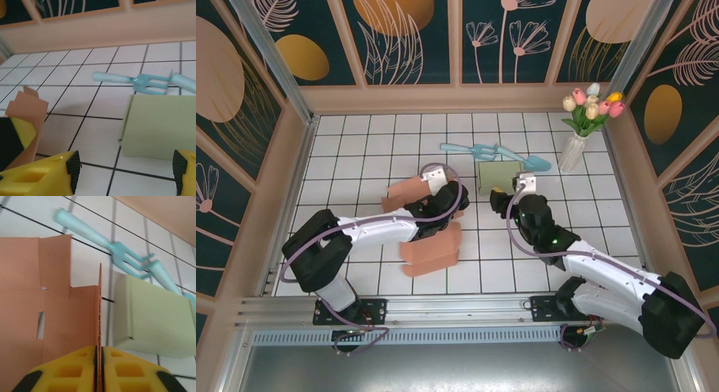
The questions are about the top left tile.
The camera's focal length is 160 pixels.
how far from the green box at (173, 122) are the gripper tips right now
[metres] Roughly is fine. 0.18
